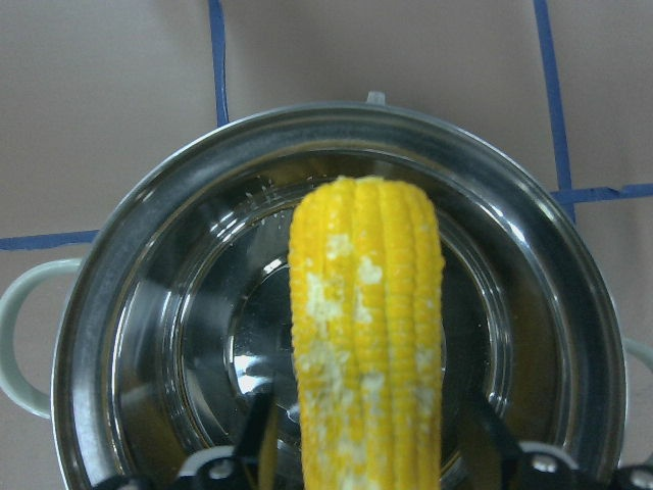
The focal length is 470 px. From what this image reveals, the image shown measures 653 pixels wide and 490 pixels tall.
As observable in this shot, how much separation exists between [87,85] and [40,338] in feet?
0.60

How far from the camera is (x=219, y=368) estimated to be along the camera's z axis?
28.2cm

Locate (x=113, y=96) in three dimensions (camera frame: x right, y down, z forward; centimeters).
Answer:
(-15.5, -10.8, 34.0)

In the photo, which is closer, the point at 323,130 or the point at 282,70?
the point at 323,130

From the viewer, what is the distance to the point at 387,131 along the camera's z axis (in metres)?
0.21

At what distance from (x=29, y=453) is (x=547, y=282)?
348 millimetres

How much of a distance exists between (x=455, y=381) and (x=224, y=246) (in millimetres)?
157

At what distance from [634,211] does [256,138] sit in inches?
10.98

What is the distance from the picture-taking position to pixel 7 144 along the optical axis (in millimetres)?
336

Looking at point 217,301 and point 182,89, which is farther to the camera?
point 182,89

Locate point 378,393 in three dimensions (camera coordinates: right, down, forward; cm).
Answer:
(1.7, 5.0, 16.2)

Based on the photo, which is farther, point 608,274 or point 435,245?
point 608,274

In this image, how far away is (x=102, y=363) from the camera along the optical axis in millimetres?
203

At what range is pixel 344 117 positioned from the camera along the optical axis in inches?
8.25

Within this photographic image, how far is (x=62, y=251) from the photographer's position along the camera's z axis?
0.33 meters

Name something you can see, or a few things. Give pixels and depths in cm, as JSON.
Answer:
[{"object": "bright yellow corn cob", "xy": [367, 338], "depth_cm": 16.4}]

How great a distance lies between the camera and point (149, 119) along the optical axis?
0.34m

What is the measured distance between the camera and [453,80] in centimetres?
34.2
